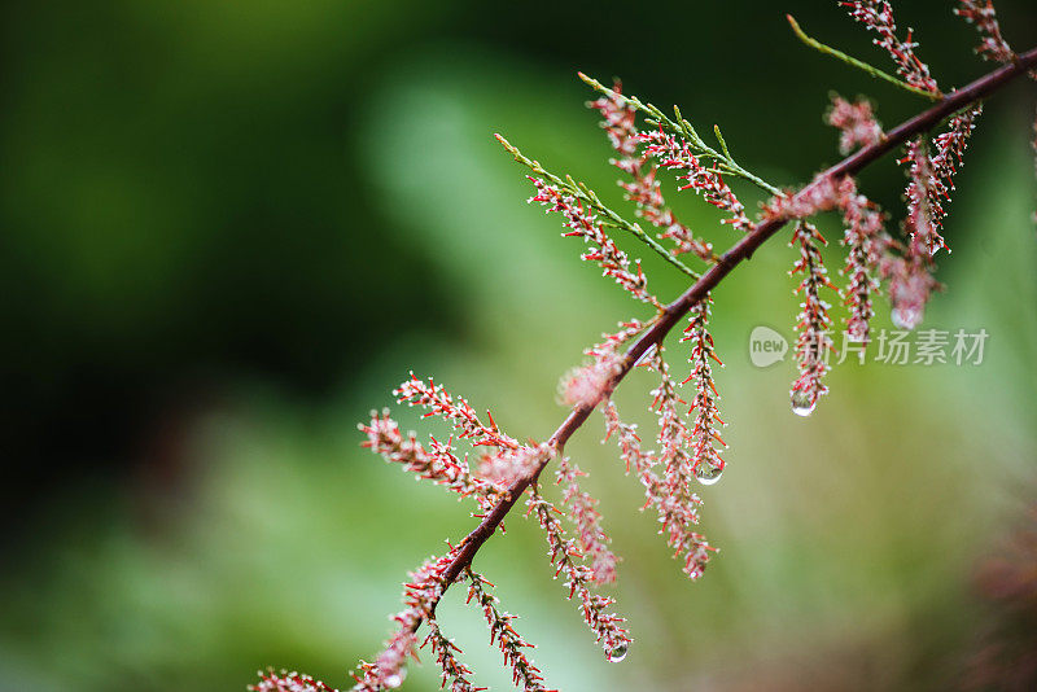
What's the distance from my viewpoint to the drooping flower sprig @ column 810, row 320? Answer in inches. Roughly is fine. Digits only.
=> 8
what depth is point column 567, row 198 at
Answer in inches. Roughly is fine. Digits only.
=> 9
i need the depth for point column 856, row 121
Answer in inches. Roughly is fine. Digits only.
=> 8
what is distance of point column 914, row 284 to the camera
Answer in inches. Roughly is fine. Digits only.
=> 8
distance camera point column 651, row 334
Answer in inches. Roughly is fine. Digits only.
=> 8
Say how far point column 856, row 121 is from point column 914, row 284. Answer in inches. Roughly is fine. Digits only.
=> 1
